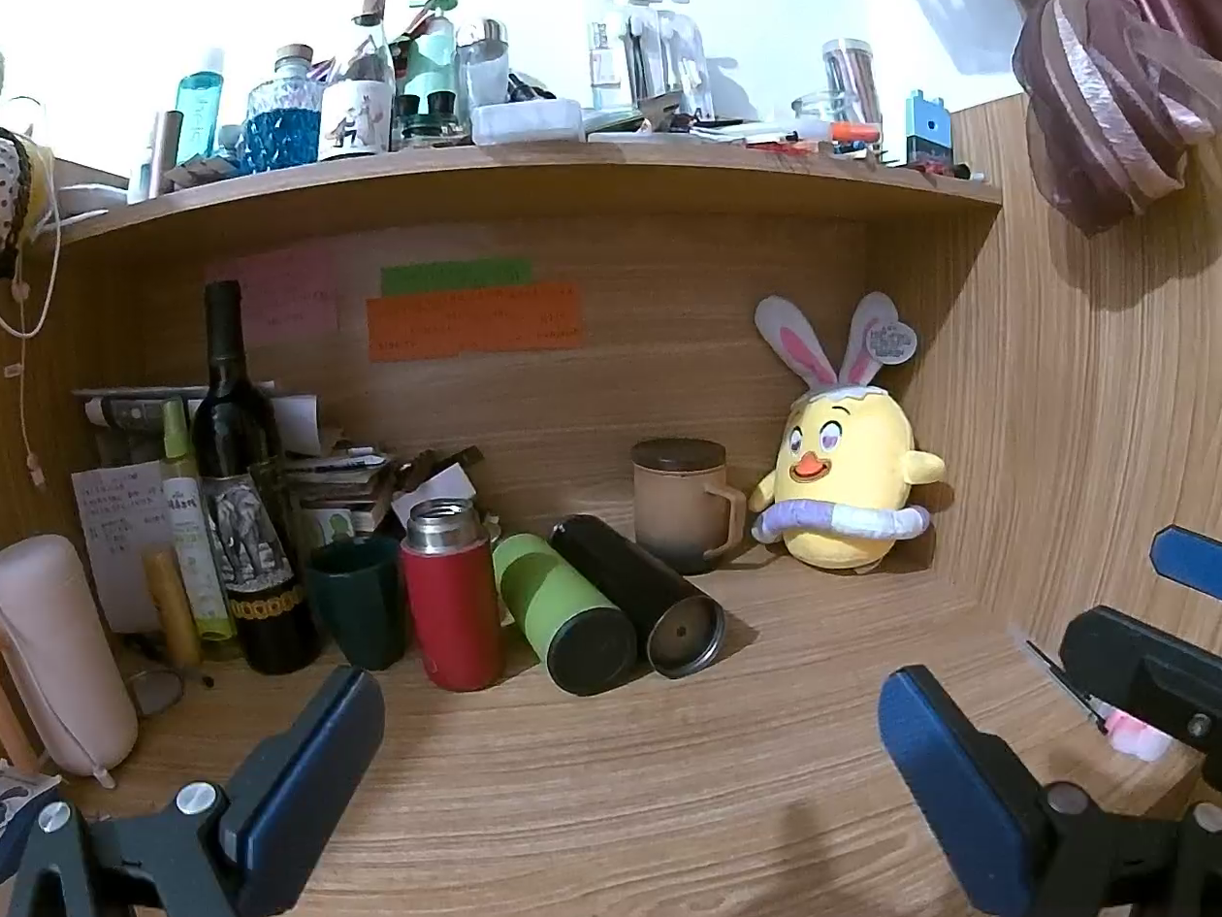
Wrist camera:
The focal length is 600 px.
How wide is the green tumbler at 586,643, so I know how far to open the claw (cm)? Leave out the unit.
6.0
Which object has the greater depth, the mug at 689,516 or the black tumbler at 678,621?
mug
